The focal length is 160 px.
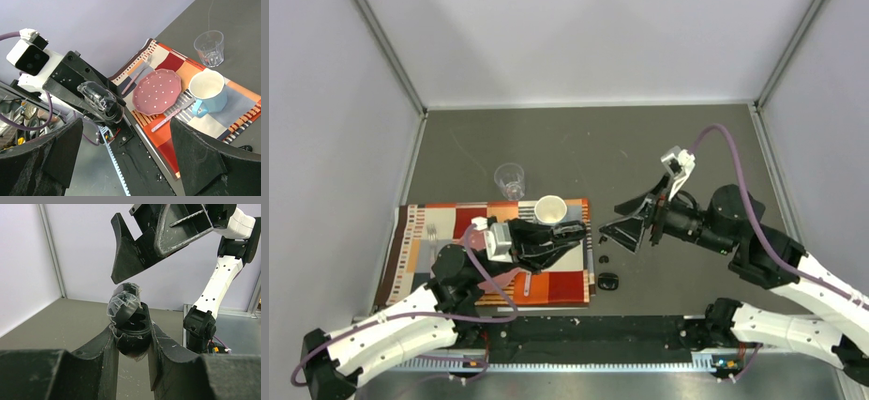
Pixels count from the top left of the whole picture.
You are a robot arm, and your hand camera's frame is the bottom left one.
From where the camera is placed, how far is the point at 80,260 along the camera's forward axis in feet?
2.85

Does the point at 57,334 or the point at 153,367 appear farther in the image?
the point at 57,334

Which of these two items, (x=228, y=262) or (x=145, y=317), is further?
(x=228, y=262)

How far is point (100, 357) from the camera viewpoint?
0.217 ft

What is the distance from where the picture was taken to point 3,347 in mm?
586

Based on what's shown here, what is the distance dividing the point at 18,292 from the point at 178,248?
0.81 meters

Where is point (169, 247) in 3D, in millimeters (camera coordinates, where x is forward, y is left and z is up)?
(150, -35, 51)

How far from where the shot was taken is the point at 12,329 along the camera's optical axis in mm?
684

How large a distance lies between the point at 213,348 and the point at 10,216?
95.4 cm

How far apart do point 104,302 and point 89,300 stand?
10.0 centimetres

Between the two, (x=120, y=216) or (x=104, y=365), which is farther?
(x=120, y=216)

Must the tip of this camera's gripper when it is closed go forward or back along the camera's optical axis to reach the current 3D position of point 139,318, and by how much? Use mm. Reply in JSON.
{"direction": "back", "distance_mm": 31}

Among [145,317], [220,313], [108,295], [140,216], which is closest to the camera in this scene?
[145,317]

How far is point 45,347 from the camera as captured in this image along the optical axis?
58.1 cm

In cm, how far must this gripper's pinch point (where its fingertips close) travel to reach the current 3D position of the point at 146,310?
2.7

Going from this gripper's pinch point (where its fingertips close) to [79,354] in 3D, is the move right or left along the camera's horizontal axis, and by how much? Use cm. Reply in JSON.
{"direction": "left", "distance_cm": 2.4}

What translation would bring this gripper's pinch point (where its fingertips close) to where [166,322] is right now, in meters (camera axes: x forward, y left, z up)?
(0.543, -0.145, -0.069)

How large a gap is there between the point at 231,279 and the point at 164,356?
0.48m

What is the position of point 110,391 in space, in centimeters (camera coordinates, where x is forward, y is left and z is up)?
(8.4, 1.2, -4.7)

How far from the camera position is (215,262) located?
0.69m

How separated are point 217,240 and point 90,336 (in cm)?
64.7

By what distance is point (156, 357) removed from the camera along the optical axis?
7.6 cm

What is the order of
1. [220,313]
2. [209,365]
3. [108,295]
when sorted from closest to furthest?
[209,365] → [220,313] → [108,295]

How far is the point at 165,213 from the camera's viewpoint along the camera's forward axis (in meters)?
0.15

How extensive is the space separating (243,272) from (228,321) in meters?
0.22

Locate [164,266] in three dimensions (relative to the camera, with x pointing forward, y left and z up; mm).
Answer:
(760, -150, 173)

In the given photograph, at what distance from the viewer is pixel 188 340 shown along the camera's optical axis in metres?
0.54
